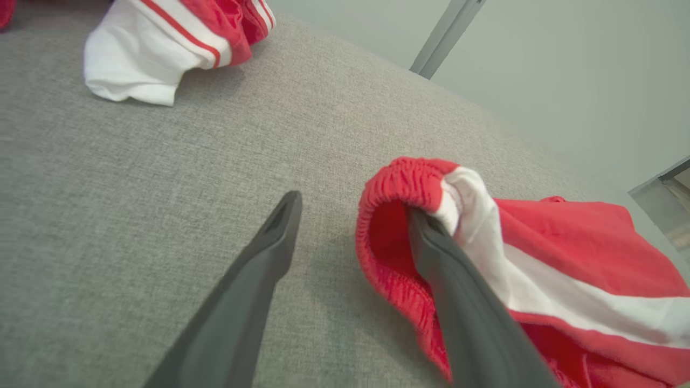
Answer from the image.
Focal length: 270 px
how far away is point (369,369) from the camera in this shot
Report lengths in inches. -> 4.4 inches
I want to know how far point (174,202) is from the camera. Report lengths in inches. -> 4.5 inches
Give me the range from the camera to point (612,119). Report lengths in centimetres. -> 80.9 centimetres
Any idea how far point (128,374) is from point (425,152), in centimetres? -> 21.8 centimetres
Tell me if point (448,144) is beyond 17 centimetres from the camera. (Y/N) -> Y
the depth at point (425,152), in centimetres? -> 22.2 centimetres
